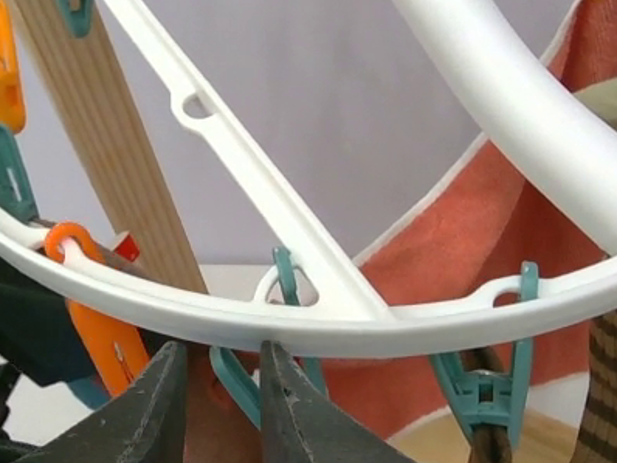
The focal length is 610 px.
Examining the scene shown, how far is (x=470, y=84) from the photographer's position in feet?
0.60

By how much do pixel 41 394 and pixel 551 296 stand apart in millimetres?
659

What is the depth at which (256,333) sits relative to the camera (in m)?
0.14

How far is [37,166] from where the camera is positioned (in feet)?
2.42

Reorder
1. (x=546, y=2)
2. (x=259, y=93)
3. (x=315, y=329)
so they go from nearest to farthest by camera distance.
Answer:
(x=315, y=329), (x=546, y=2), (x=259, y=93)

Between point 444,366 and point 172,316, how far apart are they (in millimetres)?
71

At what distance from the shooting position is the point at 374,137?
2.054ft

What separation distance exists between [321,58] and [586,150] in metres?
0.43

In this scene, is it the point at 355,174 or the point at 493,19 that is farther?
the point at 355,174

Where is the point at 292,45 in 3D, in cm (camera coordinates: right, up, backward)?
(-1.6, 17.0, -57.1)

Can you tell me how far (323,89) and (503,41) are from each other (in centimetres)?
42.7

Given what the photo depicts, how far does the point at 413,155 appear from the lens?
0.64 m

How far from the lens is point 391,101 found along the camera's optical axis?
59.5 cm

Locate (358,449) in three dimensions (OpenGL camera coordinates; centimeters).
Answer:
(0.7, -3.0, -8.3)

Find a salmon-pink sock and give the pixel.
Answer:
(425, 298)

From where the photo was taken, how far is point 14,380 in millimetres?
235

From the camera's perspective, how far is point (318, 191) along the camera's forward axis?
68.9cm

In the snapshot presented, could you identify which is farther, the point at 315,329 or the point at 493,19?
the point at 493,19
